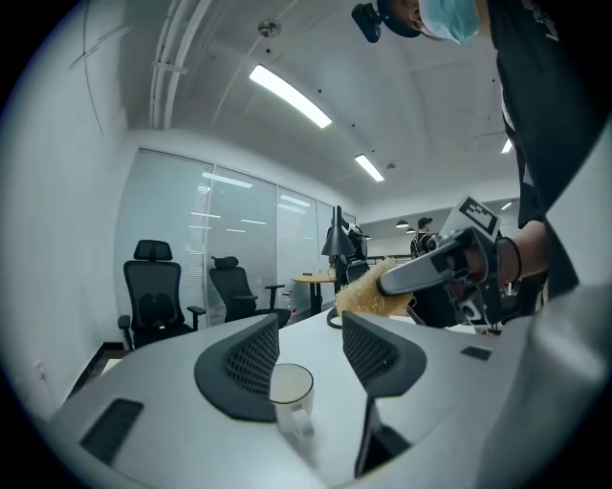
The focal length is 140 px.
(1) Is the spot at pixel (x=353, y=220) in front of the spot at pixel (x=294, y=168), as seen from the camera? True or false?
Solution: false
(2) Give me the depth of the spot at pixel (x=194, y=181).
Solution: 1.52 m
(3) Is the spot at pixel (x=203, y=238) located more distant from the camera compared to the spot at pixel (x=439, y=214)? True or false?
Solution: false
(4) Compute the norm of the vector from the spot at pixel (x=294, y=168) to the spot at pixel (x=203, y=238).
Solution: 2.22 m
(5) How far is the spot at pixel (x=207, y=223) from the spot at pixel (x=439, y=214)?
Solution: 6.46 m
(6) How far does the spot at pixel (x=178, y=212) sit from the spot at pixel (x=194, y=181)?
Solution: 0.47 m
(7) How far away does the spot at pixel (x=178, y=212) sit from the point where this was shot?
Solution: 1.37 m
